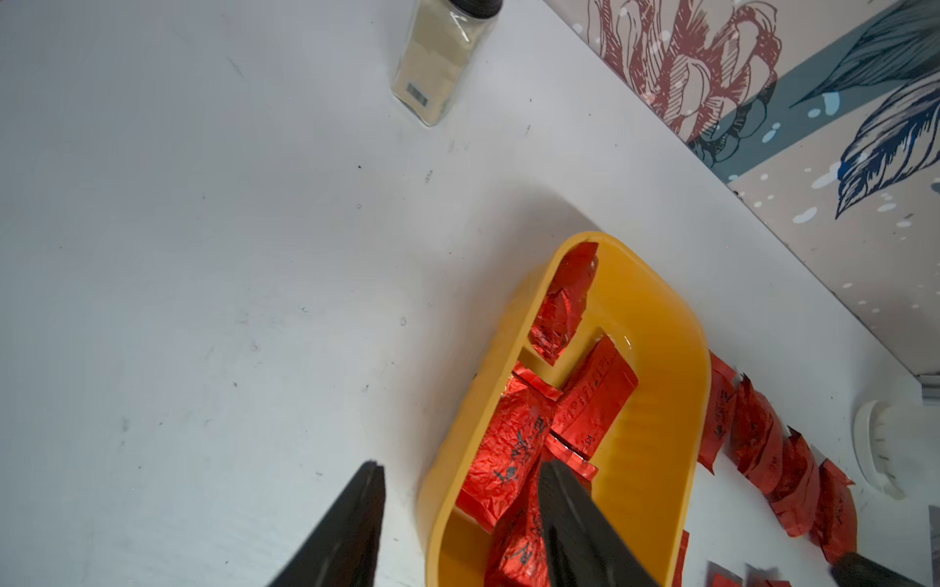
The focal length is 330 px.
Tool tip moves 10 in along its heading. Still short of the red foil sachet near (556, 323) afterwards?

No.

The gripper needs to line up with the red foil sachet near (556, 323); what side-to-side move does that take?

Roughly 2.5 in right for the red foil sachet near (556, 323).

